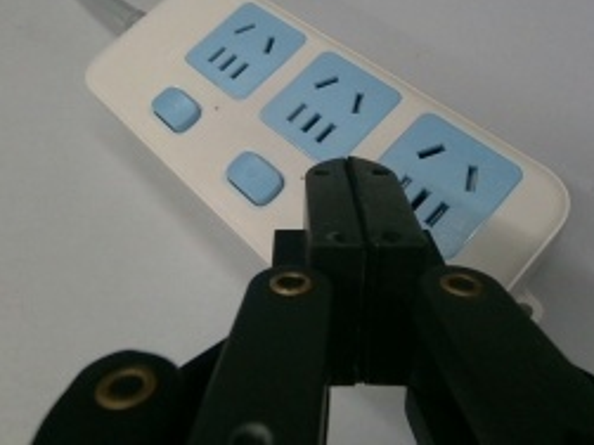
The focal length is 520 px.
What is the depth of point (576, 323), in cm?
14.5
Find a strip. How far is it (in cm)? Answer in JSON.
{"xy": [183, 55], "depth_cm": 18.9}
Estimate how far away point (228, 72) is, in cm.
18.0
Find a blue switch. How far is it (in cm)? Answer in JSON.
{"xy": [254, 176], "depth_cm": 15.6}
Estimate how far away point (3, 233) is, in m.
0.205
